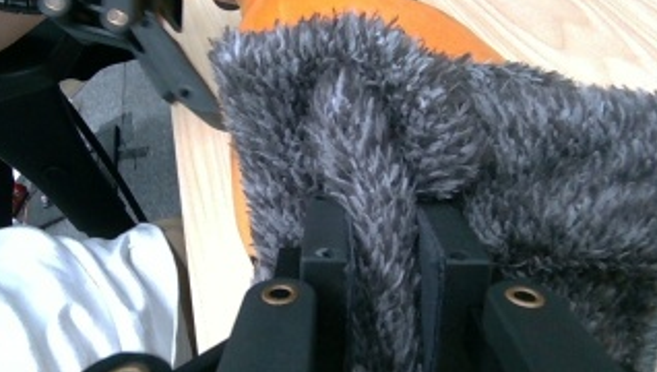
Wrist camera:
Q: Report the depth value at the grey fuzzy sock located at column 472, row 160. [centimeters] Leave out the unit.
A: 8.9
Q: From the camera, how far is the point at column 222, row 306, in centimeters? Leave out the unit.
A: 21.8
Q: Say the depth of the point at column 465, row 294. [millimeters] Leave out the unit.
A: 75
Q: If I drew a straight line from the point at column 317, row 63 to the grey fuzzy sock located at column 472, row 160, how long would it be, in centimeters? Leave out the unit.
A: 3.6
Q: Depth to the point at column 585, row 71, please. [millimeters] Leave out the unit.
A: 232
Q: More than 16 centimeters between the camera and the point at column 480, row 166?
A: No
